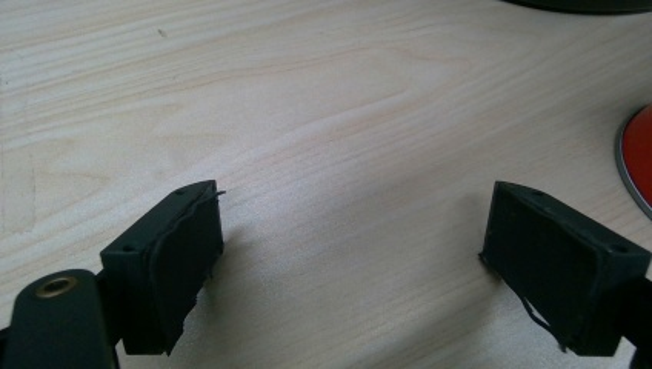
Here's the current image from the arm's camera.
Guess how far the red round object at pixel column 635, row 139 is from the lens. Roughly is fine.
5 inches
